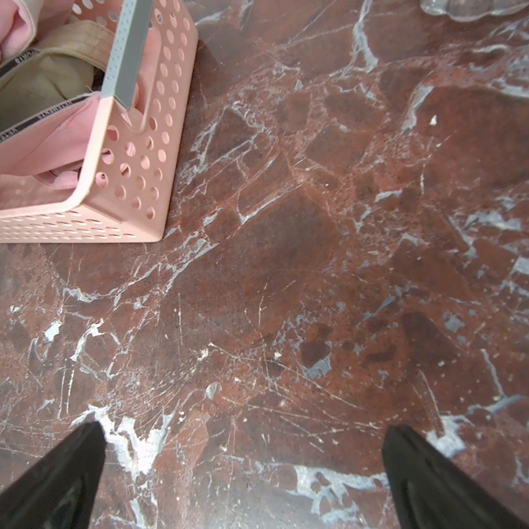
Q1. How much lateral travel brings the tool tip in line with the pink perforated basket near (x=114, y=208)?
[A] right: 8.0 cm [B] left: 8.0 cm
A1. [B]

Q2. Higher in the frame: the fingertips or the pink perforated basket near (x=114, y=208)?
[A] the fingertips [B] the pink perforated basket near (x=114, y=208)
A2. [B]

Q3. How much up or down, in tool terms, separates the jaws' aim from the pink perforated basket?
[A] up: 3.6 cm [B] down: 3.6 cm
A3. [A]

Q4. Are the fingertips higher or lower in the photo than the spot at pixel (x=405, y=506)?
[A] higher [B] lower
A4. [A]

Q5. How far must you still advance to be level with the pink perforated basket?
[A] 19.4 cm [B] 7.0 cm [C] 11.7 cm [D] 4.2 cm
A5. [C]

